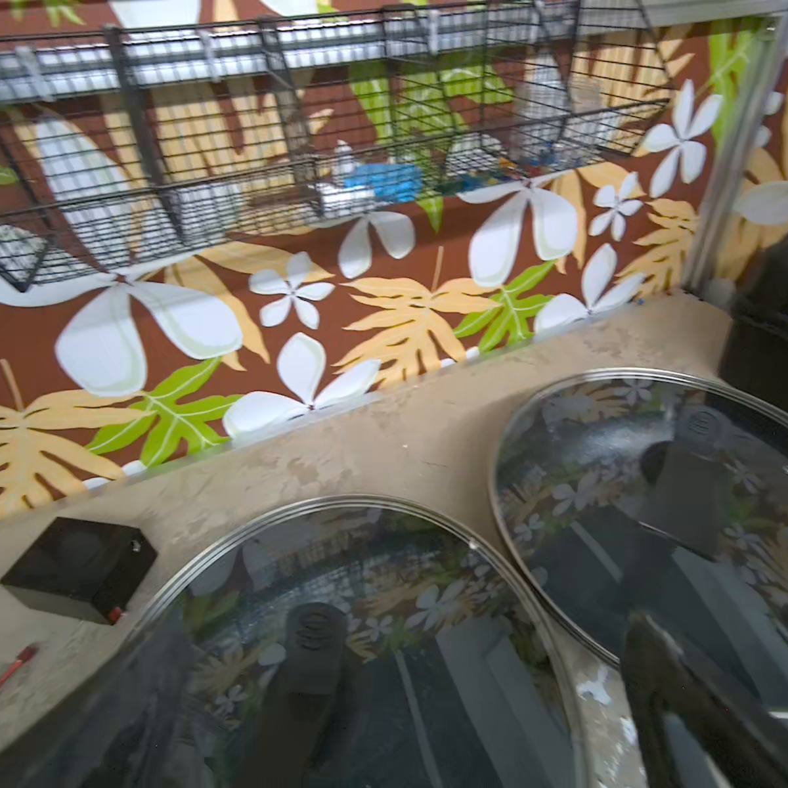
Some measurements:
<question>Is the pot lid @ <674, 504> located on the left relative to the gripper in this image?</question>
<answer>No</answer>
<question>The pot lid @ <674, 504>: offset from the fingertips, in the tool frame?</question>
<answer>Right 15.3 cm, then down 8.4 cm, then forward 13.7 cm</answer>
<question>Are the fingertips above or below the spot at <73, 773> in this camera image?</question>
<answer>Above</answer>
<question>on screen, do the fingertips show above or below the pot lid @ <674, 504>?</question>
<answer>Below</answer>
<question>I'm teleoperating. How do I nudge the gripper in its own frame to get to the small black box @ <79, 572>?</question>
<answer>Left 29.8 cm, then down 23.2 cm, then forward 22.4 cm</answer>
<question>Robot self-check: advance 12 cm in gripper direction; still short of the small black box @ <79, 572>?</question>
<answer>Yes</answer>
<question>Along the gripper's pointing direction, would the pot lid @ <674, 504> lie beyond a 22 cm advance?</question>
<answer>No</answer>
